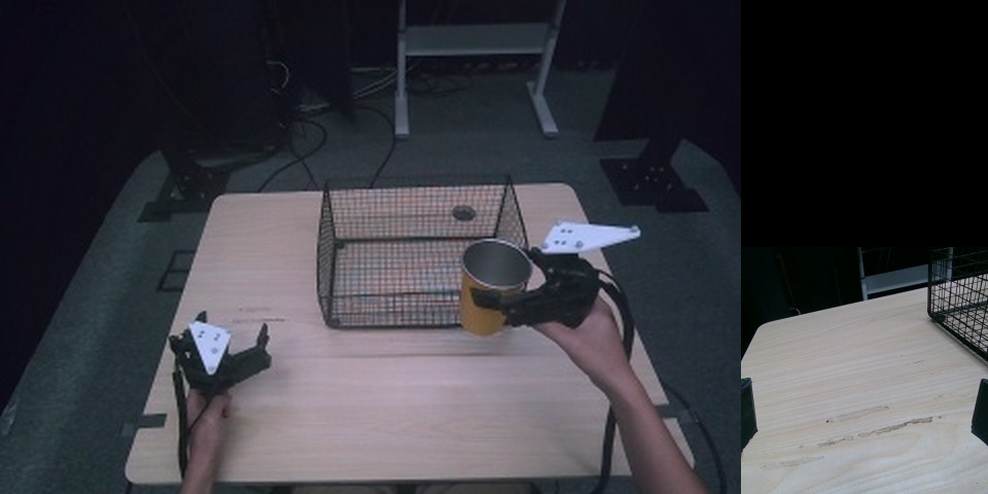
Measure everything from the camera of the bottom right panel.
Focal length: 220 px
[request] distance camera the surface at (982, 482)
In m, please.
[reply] 0.142 m
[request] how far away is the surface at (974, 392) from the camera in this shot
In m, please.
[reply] 0.209 m
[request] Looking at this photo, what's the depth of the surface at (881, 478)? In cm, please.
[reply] 15.1 cm
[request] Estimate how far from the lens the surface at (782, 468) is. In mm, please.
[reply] 165 mm
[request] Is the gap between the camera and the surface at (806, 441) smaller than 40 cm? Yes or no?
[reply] Yes
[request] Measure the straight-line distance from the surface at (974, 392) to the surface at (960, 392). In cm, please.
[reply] 1.1 cm
